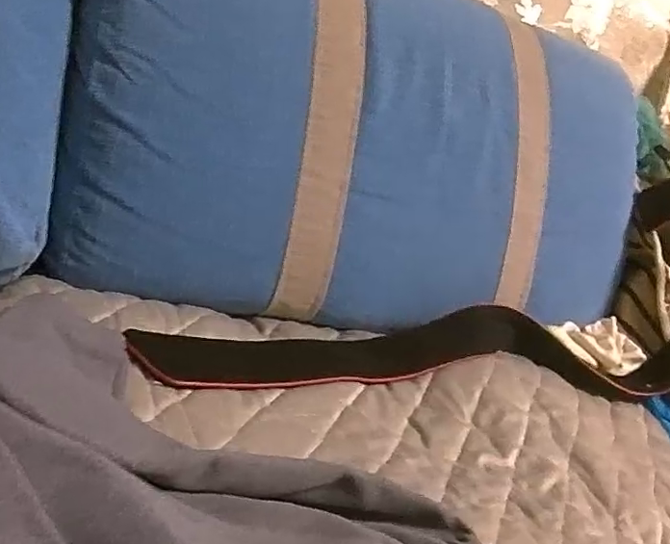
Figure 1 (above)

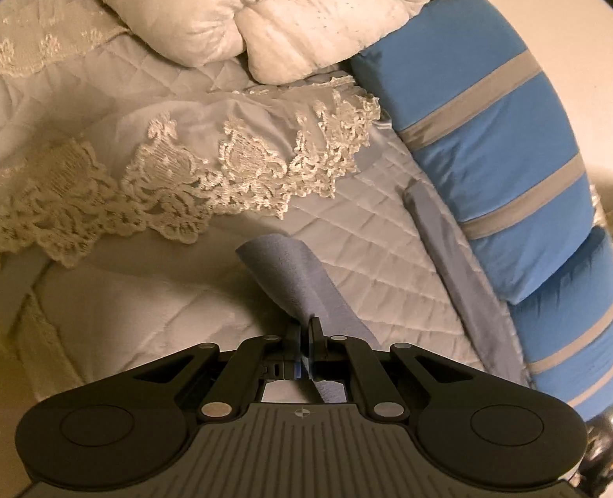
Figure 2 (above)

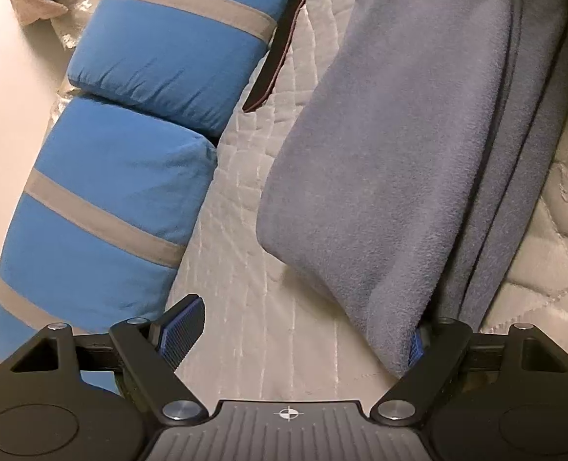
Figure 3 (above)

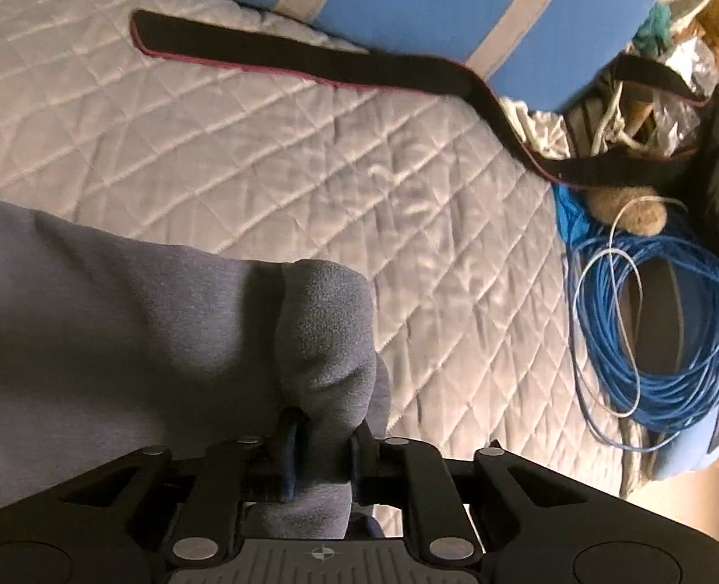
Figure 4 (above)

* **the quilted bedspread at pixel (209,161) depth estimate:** 30.3 cm
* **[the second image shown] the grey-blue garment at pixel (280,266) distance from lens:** 15.6 cm
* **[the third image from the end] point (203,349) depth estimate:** 8.8 cm
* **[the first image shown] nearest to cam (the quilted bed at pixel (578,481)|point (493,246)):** the quilted bed at pixel (578,481)
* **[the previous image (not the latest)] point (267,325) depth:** 28.2 cm
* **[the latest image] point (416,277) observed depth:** 36.4 cm
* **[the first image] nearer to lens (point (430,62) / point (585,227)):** point (430,62)
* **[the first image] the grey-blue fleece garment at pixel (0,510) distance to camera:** 22.9 cm
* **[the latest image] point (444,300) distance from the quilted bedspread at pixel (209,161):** 22.4 cm
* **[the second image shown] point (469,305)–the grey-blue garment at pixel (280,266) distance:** 37.0 cm
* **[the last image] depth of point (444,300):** 37.2 cm
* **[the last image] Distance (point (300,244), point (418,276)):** 10.6 cm
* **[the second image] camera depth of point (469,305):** 39.9 cm
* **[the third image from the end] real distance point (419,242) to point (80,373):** 39.5 cm
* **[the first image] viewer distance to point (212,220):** 53.2 cm
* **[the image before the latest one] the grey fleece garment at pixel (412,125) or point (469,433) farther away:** the grey fleece garment at pixel (412,125)
